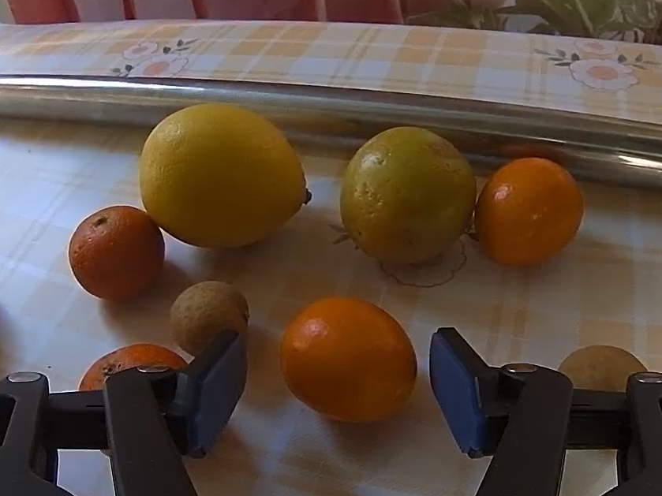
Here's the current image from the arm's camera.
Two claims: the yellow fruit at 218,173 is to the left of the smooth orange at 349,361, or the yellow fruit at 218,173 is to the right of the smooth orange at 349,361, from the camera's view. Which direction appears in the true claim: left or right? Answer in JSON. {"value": "left"}
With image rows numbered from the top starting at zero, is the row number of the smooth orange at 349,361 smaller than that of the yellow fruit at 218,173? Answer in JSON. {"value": "no"}
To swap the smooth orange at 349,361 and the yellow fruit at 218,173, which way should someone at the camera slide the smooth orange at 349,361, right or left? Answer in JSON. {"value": "left"}
